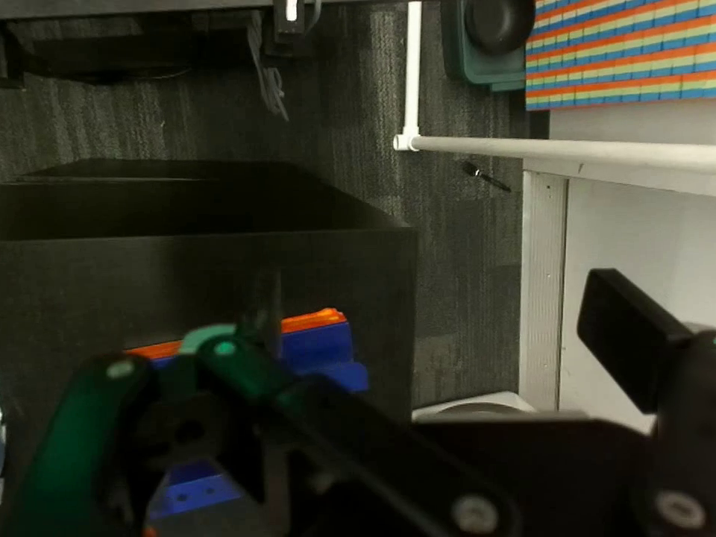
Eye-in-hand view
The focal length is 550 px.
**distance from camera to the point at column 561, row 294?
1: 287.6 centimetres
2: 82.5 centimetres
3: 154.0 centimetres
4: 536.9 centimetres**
3

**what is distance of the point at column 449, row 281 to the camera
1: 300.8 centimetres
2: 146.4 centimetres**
2

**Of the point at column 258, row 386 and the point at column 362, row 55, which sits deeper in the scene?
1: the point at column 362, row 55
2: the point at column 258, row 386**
1

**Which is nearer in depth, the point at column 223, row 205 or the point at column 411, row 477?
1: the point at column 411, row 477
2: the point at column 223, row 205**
1

